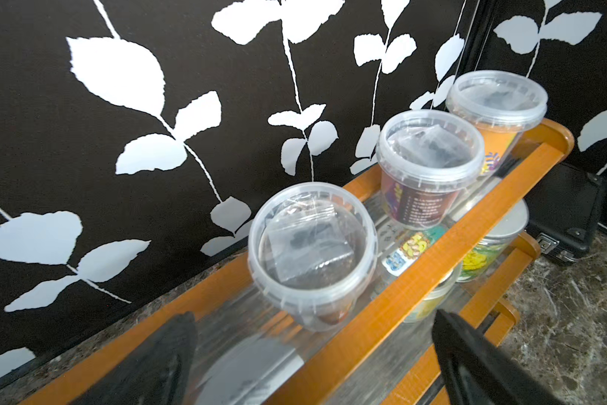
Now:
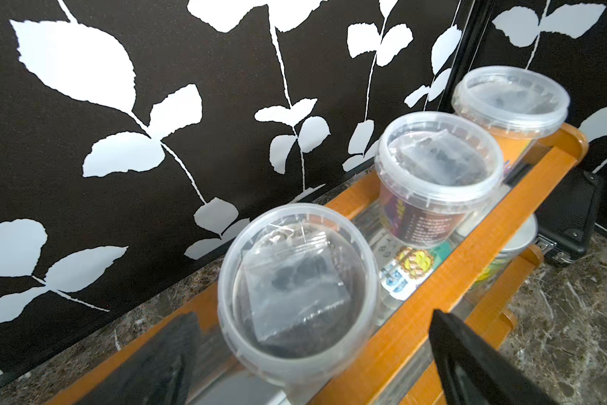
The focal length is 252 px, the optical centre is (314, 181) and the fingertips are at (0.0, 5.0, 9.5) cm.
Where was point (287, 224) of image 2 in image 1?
[301, 200]
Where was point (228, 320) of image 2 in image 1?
[258, 267]
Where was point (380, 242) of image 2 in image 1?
[382, 227]
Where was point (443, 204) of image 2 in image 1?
[432, 183]
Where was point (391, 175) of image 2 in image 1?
[389, 161]
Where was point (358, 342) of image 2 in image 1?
[358, 282]
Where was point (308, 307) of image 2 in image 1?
[319, 259]
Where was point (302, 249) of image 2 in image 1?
[314, 218]
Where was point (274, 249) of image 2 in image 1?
[291, 218]
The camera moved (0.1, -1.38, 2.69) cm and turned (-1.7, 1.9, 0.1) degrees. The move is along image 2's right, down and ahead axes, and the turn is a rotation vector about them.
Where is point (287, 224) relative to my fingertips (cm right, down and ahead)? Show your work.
Same point in image 1: (301, 200)
Lens distortion: small
With the camera's turn undone = (301, 200) rotated by (1.7, -1.9, -0.1) degrees = (293, 193)
Shift in y = 193 - 224 = -31 px
Pixels from centre = 193 - 181 = 12 px
Depth = (focal length * move down - pixels from centre * move ahead) / shift = (252 * (-1.38) - 12 * 2.69) / (-31) = (-347.76 - 32.28) / (-31) = -380.04 / (-31) = 12.3 cm
Right of the camera ~ -1.3 cm
Down from the camera ~ 1.9 cm
From the fingertips = (right, down, depth) - fingertips = (-1.3, 1.9, 12.3) - (0.0, 5.0, 9.5) = (-1.3, -3.1, 2.8) cm
Between the fingers? no
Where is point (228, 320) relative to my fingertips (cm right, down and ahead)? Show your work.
Same point in image 1: (258, 267)
Lens distortion: small
With the camera's turn undone = (258, 267) rotated by (1.7, -1.9, -0.1) degrees = (250, 259)
Shift in y = 259 - 320 = -61 px
Pixels from centre = 259 - 181 = 78 px
Depth = (focal length * move down - pixels from centre * move ahead) / shift = (252 * (-1.38) - 78 * 2.69) / (-61) = (-347.76 - 209.82) / (-61) = -557.58 / (-61) = 9.1 cm
Right of the camera ~ -3.1 cm
Down from the camera ~ 4.7 cm
From the fingertips = (right, down, depth) - fingertips = (-3.1, 4.7, 9.1) - (0.0, 5.0, 9.5) = (-3.1, -0.3, -0.4) cm
Between the fingers? maybe
